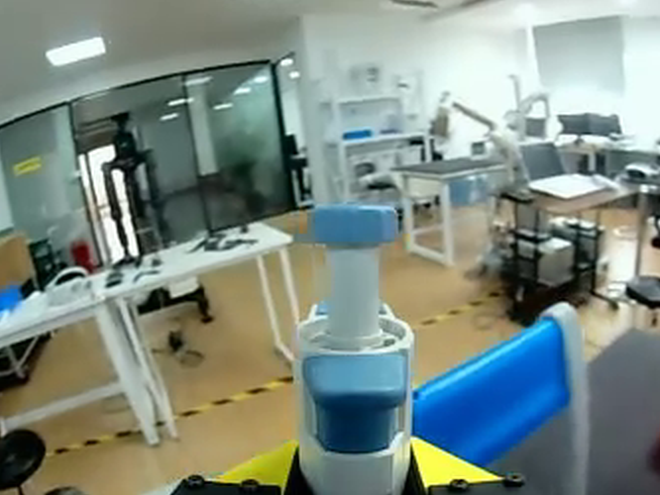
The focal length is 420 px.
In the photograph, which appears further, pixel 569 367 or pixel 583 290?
pixel 583 290

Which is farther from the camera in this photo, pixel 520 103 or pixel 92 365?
pixel 520 103

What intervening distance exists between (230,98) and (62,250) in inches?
121.20

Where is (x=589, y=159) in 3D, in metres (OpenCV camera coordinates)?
(3.165, -1.162, 4.416)

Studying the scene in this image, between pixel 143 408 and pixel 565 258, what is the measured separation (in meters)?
2.520

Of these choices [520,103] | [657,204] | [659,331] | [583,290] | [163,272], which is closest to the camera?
[163,272]

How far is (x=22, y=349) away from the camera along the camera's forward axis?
8.033ft

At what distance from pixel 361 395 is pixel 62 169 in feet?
19.462

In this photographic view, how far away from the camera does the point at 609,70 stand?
4257mm

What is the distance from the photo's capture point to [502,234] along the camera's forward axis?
2.985m

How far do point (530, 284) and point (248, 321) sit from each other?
1.827 meters

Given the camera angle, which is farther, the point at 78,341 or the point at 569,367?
the point at 78,341

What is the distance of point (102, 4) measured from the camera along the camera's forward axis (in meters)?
2.721

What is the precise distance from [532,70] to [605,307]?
4801 millimetres

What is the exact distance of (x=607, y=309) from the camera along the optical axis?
6.886ft

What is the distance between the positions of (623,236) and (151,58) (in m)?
5.816

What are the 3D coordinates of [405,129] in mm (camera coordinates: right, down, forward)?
(893, -1437, 4910)

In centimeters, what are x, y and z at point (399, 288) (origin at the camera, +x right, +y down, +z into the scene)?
(49.1, 28.6, 294.5)

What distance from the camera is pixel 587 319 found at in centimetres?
204.9

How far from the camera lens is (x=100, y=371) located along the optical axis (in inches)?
93.82

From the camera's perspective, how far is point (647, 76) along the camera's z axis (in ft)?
12.368

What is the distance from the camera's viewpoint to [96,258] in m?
5.072

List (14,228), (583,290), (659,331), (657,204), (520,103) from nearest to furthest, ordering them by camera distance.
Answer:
(659,331) → (583,290) → (520,103) → (657,204) → (14,228)
